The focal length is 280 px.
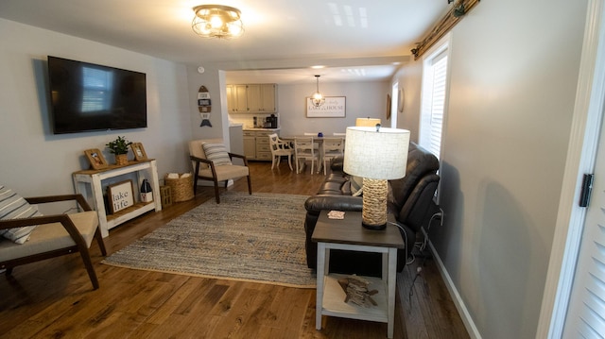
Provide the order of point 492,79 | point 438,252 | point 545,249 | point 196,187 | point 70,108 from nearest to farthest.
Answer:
point 545,249 → point 492,79 → point 438,252 → point 70,108 → point 196,187

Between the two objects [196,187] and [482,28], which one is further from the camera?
[196,187]

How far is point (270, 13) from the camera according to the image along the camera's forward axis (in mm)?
2277

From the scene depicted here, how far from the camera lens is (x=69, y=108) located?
281 cm

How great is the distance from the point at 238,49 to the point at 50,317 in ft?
10.4

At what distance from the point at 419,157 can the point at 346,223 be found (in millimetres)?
923

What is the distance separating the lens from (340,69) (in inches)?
207

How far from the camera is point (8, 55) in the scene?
2449 mm

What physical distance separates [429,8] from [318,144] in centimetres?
430

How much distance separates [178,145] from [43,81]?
6.73ft

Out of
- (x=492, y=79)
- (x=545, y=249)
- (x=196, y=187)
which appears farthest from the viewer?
(x=196, y=187)

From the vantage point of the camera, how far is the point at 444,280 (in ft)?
6.93

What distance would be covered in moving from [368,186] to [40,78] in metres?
3.22

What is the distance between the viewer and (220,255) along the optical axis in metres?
2.56

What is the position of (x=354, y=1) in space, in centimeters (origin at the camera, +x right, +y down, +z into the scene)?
(39, -125, 209)

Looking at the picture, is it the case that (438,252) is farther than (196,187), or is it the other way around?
(196,187)

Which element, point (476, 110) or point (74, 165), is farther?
point (74, 165)

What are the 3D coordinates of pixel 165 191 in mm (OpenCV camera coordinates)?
(-1922, 306, 3953)

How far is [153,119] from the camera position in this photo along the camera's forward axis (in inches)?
162

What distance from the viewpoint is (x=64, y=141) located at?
2922 mm

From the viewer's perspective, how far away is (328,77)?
21.9 feet

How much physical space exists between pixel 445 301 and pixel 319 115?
6.42 metres

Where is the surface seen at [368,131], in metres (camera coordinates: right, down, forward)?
(0.35, -0.20, 1.50)
